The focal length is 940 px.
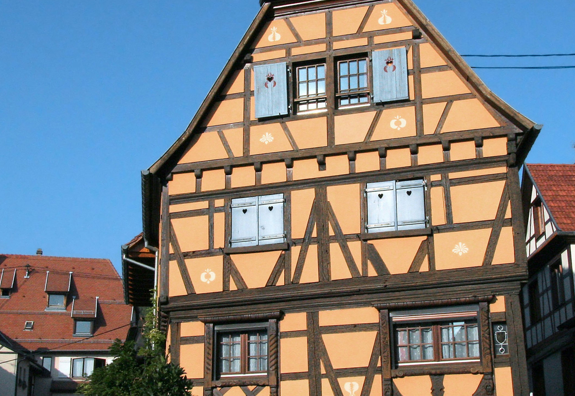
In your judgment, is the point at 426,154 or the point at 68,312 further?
the point at 68,312

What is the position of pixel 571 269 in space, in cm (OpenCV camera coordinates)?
(759, 190, 2479)

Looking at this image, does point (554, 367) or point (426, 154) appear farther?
point (554, 367)

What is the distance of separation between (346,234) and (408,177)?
1732 millimetres

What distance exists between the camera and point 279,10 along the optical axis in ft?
69.8

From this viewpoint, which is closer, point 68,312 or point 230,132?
point 230,132

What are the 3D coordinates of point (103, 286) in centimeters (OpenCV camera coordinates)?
(-1135, 543, 5871)

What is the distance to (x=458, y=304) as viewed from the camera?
18220 millimetres

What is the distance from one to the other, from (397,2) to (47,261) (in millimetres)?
43783

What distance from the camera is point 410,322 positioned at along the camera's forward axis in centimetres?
1847

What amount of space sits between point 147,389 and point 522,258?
25.1 ft

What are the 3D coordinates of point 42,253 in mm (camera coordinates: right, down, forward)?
(-16370, 3678, 63647)

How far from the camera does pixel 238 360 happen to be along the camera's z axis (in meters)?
19.7

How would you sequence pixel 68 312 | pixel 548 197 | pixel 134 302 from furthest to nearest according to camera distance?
pixel 68 312
pixel 134 302
pixel 548 197

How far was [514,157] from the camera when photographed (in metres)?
18.6

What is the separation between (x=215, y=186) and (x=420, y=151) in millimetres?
4576

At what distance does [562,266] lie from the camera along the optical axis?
25.5 meters

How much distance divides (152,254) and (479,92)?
469 inches

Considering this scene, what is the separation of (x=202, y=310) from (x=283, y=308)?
1858 mm

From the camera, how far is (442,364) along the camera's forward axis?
59.4ft

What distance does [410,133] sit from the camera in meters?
19.5

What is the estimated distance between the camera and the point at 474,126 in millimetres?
19104

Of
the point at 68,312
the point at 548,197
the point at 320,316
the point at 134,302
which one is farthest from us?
the point at 68,312
